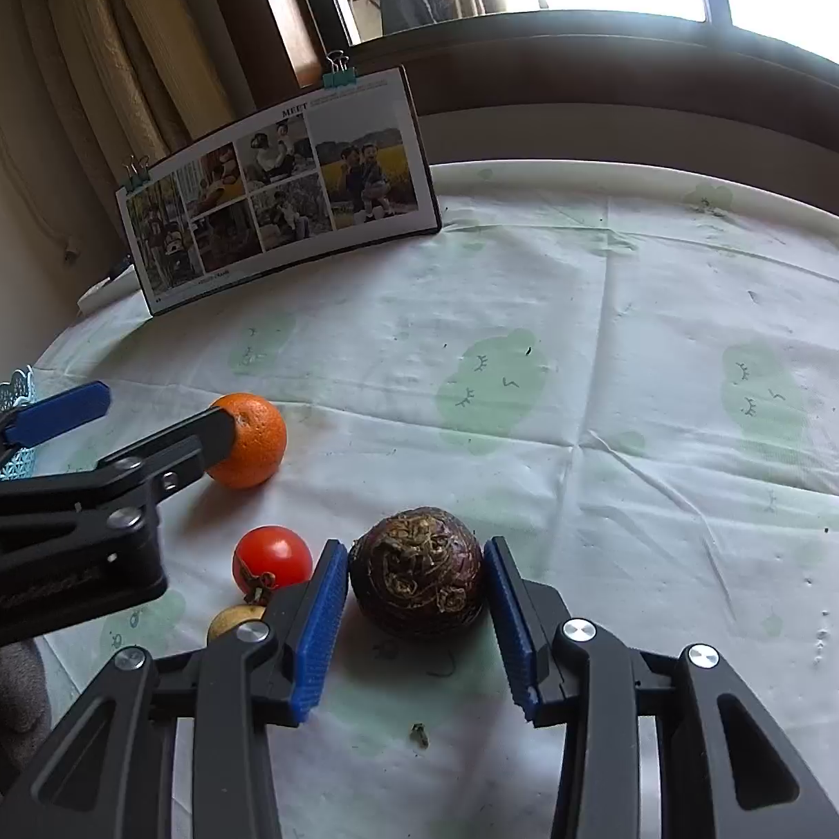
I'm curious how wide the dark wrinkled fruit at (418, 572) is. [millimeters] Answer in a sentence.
Measured across, the dark wrinkled fruit at (418, 572) comes to 37 millimeters.
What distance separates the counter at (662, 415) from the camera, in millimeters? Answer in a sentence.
The distance from the camera to the counter at (662, 415) is 145 millimeters.
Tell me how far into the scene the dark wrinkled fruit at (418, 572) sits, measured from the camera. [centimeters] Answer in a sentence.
The dark wrinkled fruit at (418, 572) sits 10.8 centimeters from the camera.
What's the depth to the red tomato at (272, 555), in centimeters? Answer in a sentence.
The distance from the camera to the red tomato at (272, 555) is 12.3 centimeters.
